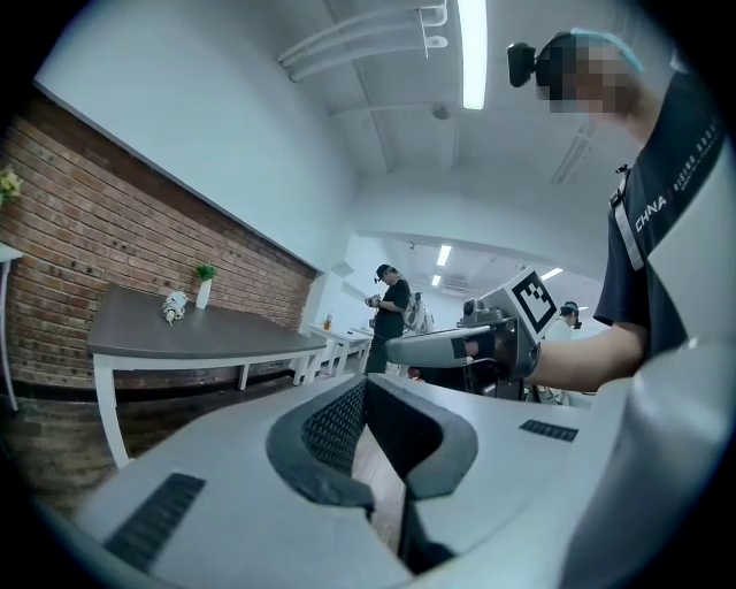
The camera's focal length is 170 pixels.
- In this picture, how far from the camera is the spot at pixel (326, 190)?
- 1.88 meters
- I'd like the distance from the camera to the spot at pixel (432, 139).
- 1.74 meters
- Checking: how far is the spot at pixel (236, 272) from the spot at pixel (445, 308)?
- 5.22 meters
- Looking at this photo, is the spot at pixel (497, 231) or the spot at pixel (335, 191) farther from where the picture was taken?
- the spot at pixel (335, 191)
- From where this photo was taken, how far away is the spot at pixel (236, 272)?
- 1.22 meters
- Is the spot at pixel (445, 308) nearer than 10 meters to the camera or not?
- yes
